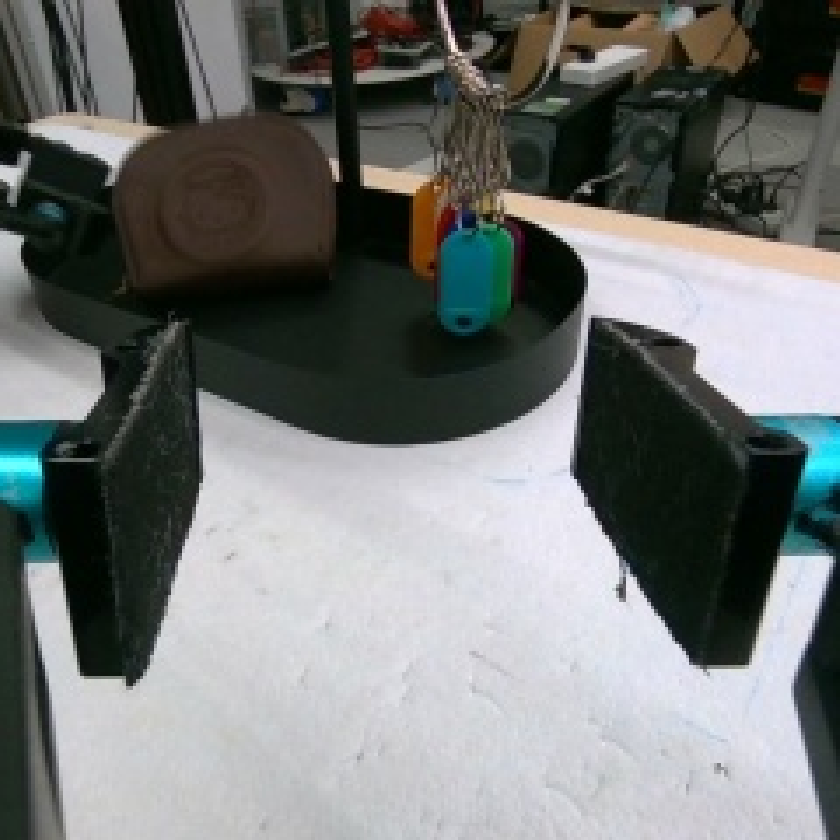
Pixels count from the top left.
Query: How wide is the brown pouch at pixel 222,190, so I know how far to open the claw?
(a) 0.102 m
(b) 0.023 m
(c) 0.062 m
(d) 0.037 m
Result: a
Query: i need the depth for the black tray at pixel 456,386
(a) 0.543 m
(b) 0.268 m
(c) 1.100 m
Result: b
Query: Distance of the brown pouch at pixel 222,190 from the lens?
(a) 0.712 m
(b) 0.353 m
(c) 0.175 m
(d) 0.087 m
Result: b
